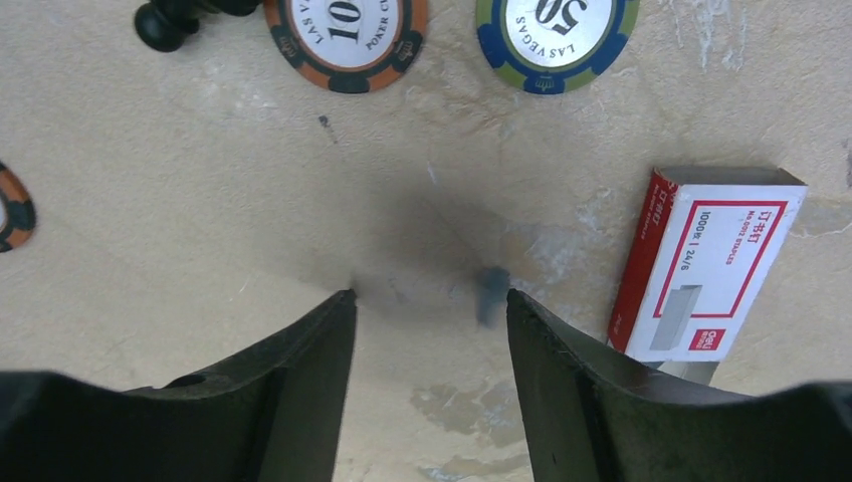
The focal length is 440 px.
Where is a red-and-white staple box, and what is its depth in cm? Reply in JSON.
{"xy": [718, 265], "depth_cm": 13.2}
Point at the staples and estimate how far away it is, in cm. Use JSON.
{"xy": [490, 295], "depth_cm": 15.6}
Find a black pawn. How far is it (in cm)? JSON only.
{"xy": [166, 20], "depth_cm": 10.0}
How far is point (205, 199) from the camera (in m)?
0.14
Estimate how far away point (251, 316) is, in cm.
16.0
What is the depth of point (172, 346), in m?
0.17
